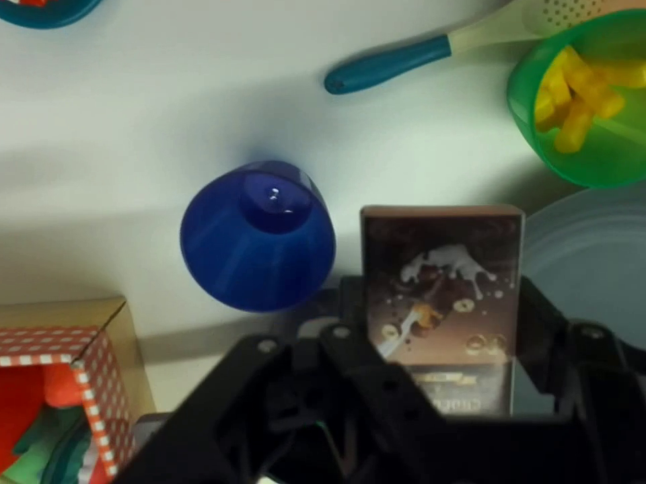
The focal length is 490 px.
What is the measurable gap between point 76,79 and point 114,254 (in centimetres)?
11.3

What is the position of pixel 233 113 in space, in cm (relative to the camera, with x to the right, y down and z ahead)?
(-5.4, -7.8, 30.1)

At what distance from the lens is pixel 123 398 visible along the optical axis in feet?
1.009

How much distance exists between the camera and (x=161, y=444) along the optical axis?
89 mm

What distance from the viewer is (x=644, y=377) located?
0.111 meters

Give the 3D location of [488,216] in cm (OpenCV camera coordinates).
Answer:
(4.9, -0.8, 14.3)

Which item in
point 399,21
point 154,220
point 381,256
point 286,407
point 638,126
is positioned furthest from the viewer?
point 154,220

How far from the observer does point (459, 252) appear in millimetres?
146

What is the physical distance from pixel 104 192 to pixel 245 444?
0.871 feet

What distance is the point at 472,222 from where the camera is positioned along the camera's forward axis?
0.144 metres

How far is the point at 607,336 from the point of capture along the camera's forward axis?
0.399 feet

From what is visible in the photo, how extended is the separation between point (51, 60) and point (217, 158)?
10.7cm

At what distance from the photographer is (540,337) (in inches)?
5.26

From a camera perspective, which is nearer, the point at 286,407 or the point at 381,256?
the point at 286,407

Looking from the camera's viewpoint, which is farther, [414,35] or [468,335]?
[414,35]

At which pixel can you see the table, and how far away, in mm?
(123,101), 300 mm

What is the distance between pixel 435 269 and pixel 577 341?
0.043 m

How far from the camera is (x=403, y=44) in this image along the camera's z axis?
0.282 meters
